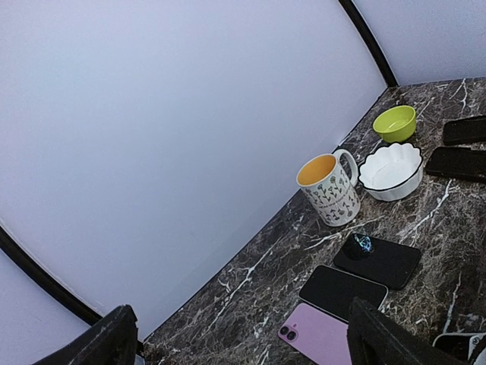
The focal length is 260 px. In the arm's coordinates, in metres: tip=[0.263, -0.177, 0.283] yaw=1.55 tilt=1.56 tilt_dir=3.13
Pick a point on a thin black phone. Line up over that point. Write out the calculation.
Thin black phone: at (387, 262)
Where the gripper would land: below the picture
Offset right in the picture ≈ 0.082 m
Offset up in the picture ≈ 0.196 m
Picture right, in the arm's axes = (cos(yaw), sin(yaw)) = (cos(1.55), sin(1.55)) = (0.021, 1.000)
Picture up, in the arm's axes = (-sin(yaw), cos(yaw)) = (-1.000, 0.021)
Move = offset right * picture right + offset up * picture up = 0.082 * (0.021, 1.000) + 0.196 * (-1.000, 0.021) = (-0.194, 0.086) m
New position = tip + move = (0.263, -0.177) + (-0.194, 0.086) = (0.069, -0.091) m
Distance to move = sqrt((-0.194)^2 + 0.086^2) = 0.212 m
Lined up already (within 0.02 m)? 0.212 >= 0.02, so no
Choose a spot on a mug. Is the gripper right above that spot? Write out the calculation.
Mug: at (323, 180)
Where the gripper would land: below the picture
Offset right in the picture ≈ 0.061 m
Offset up in the picture ≈ 0.324 m
Picture right, in the arm's axes = (cos(yaw), sin(yaw)) = (cos(1.55), sin(1.55)) = (0.021, 1.000)
Picture up, in the arm's axes = (-sin(yaw), cos(yaw)) = (-1.000, 0.021)
Move = offset right * picture right + offset up * picture up = 0.061 * (0.021, 1.000) + 0.324 * (-1.000, 0.021) = (-0.323, 0.068) m
New position = tip + move = (0.263, -0.177) + (-0.323, 0.068) = (-0.060, -0.109) m
Distance to move = sqrt((-0.323)^2 + 0.068^2) = 0.330 m
Lined up (within 0.02 m)? 0.330 >= 0.02, so no
